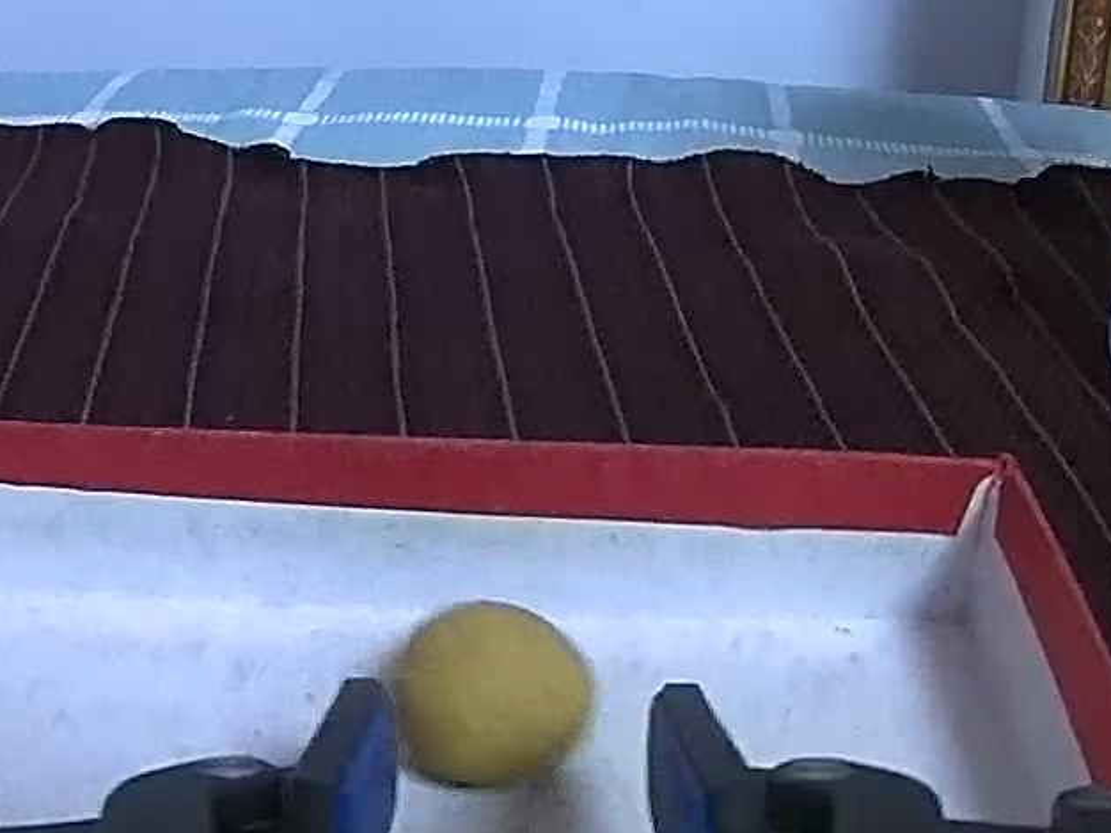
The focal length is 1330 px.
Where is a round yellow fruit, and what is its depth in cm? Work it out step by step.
Pixel: (492, 690)
Endpoints: (491, 602), (491, 787)
Apparent size = 787 - 602 = 185 px
Real size ~ 2.8 cm
Distance = focal length * real size / apparent size = 1330 * 2.8 / 185 = 20.1 cm
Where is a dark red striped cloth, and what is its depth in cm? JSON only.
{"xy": [157, 274], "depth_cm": 36.5}
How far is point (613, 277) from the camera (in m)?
0.365
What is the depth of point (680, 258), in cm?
37.4
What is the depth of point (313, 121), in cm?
48.4
